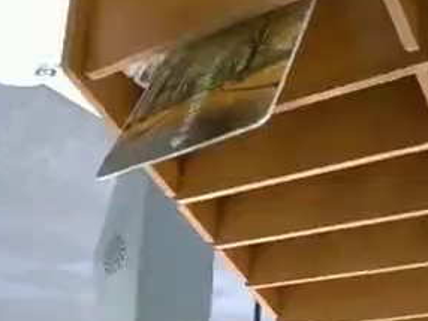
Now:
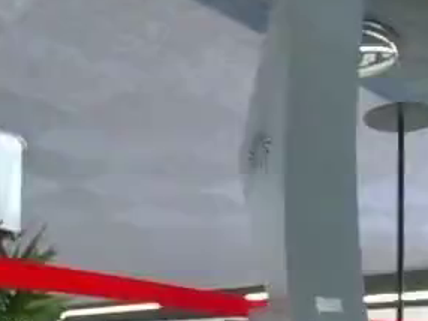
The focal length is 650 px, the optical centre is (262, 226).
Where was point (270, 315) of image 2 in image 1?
out of view
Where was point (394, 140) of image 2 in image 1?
hidden
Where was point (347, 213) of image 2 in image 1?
out of view
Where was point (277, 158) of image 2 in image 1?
[133, 268]
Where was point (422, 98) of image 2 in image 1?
hidden
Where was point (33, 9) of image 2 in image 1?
out of view
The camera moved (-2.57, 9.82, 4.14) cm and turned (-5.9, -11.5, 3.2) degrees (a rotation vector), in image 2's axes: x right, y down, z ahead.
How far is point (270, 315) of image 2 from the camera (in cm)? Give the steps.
In image 1: out of view, so can't triangulate
Depth ≈ 134.9 cm
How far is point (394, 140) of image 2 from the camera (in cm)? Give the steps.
In image 1: hidden, so can't triangulate
Depth ≈ 281.1 cm
